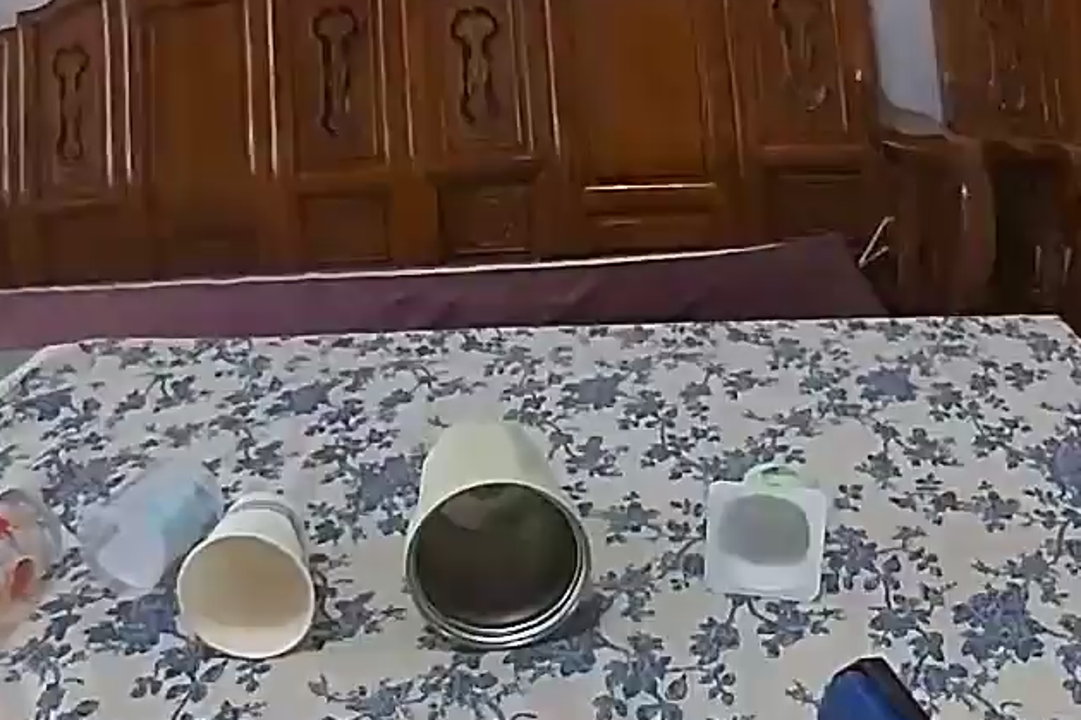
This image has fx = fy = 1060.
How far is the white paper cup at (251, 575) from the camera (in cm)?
54.6
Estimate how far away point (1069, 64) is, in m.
1.286
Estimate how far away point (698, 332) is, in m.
0.889
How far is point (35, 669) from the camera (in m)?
0.540
